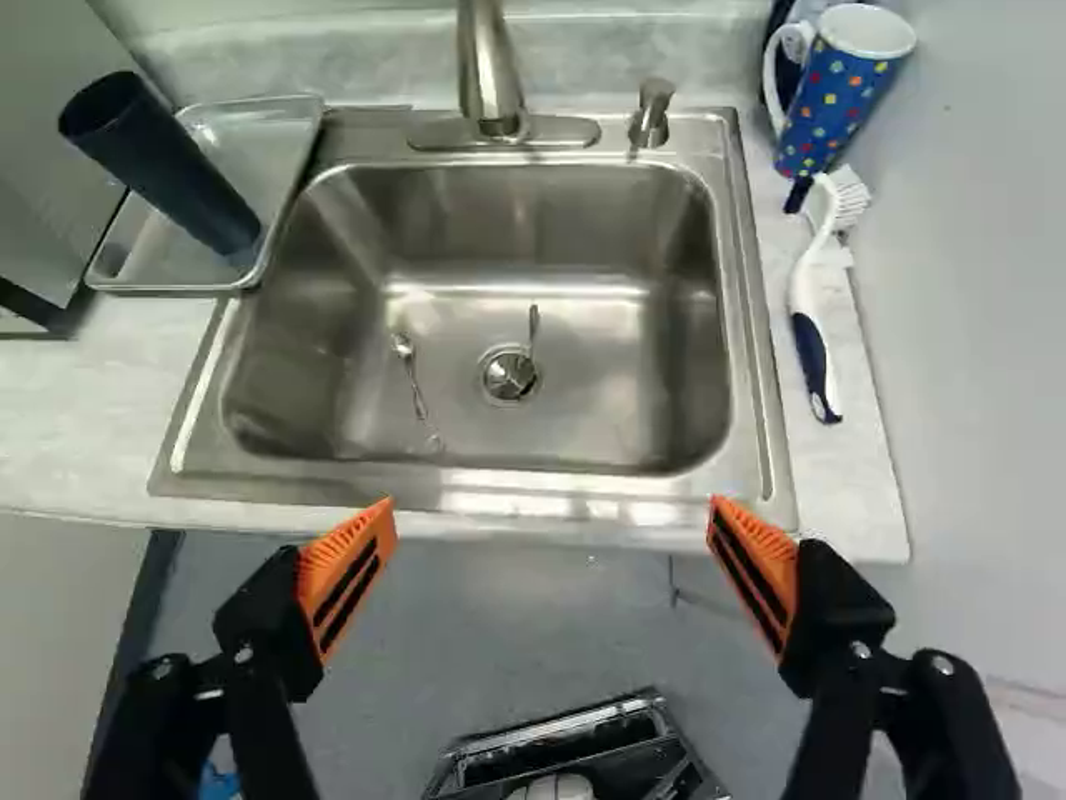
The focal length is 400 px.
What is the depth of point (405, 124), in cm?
55.1
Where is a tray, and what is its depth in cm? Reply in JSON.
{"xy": [257, 140], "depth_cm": 55.9}
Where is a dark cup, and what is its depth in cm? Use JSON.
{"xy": [117, 120], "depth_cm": 32.7}
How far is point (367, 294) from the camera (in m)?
0.666
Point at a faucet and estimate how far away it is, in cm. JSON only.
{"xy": [472, 134], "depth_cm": 52.2}
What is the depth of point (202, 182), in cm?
41.9
